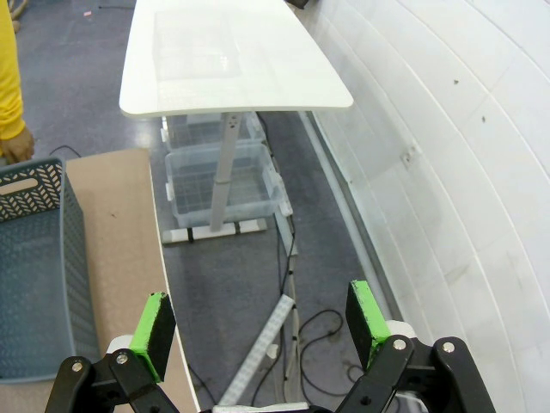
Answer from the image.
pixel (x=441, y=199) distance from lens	1.09 m
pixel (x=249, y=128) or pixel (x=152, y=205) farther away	pixel (x=249, y=128)
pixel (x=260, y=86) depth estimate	0.73 m
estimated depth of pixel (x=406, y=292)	1.34 m
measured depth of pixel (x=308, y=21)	1.80 m
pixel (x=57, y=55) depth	1.90 m
